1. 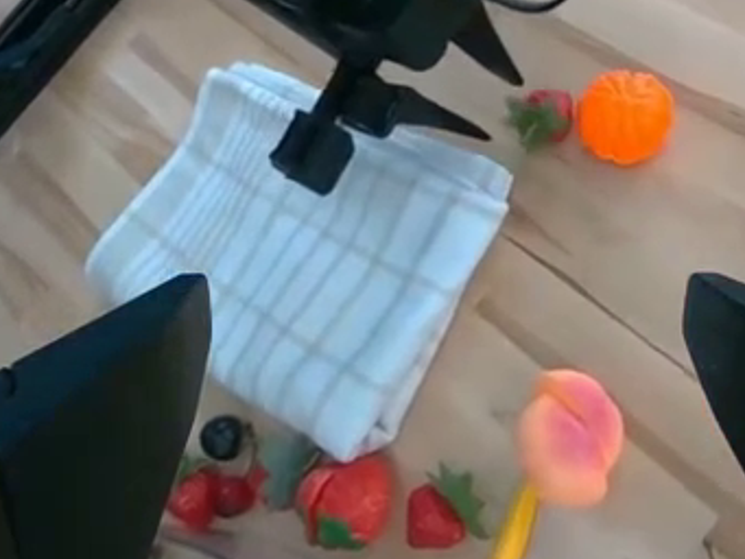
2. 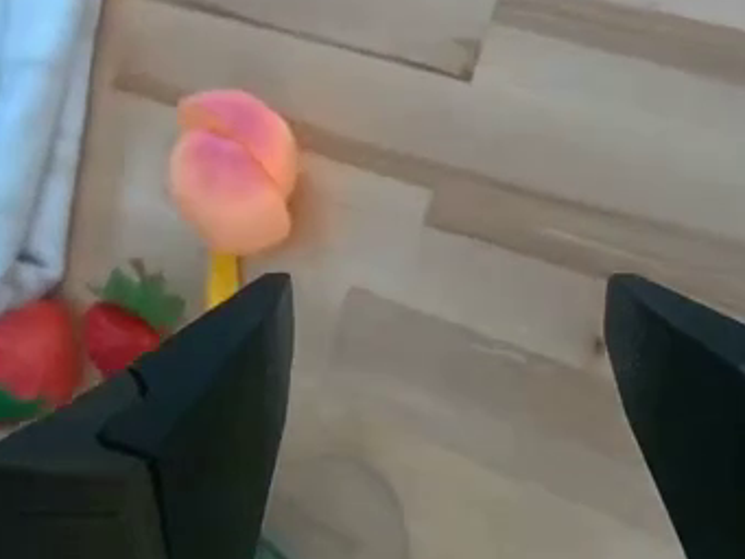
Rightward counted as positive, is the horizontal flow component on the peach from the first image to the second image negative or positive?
negative
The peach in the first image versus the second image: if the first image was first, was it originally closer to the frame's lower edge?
yes
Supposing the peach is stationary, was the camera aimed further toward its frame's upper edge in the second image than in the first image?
no
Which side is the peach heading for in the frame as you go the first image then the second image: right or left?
left
